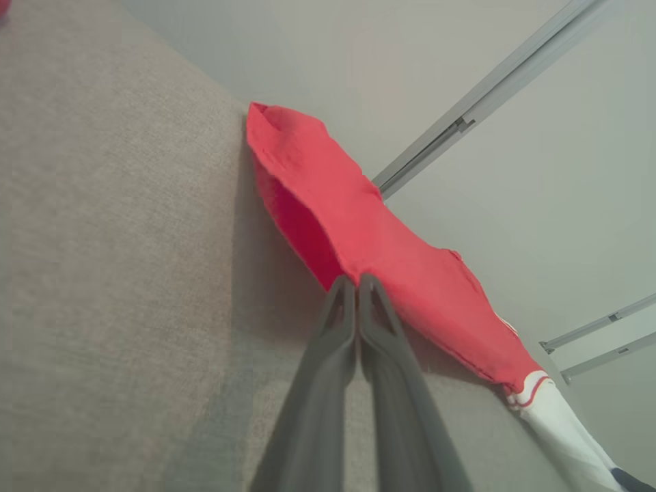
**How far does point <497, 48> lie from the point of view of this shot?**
22.2 inches

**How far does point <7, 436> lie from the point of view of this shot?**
3.5 inches

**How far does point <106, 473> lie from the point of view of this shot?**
3.9 inches

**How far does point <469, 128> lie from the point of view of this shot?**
26.1 inches

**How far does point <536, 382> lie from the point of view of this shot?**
12.0 inches

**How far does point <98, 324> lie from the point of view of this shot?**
4.8 inches

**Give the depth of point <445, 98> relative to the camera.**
24.7 inches

